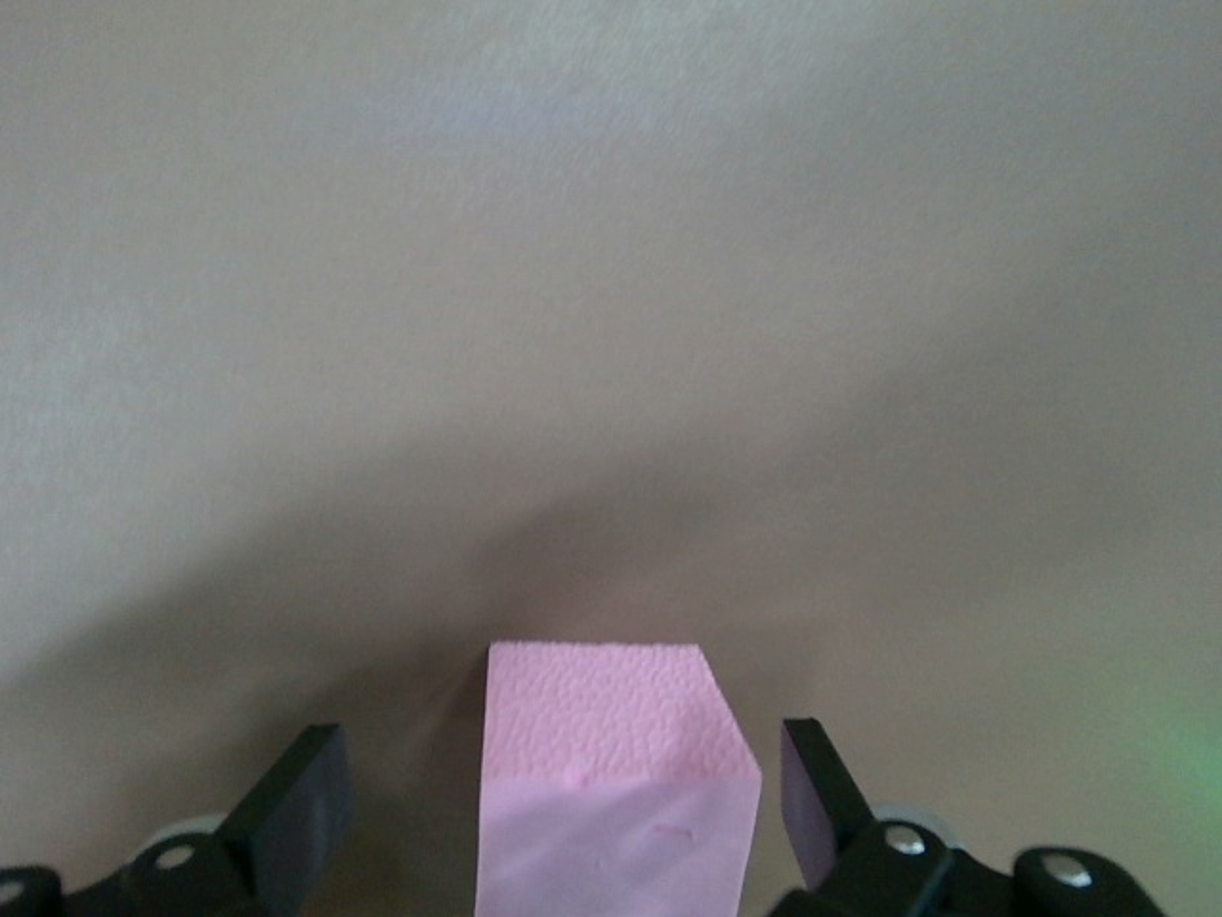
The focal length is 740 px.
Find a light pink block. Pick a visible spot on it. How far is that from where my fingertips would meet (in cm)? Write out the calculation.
Where the fingertips would meet: at (566, 730), depth ≈ 16.4 cm
Light pink block: at (621, 772), depth ≈ 15.7 cm
Ahead = object depth - fingertip depth = 15.7 - 16.4 = -0.7 cm
Right of the fingertips ≈ 1.2 cm
Down from the fingertips ≈ 0.7 cm
Distance = sqrt(ahead^2 + right^2 + down^2) = sqrt((-0.7)^2 + 1.2^2 + 0.7^2) = 1.6 cm
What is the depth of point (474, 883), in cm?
21.9
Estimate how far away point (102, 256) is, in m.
0.167
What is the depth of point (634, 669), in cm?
19.6
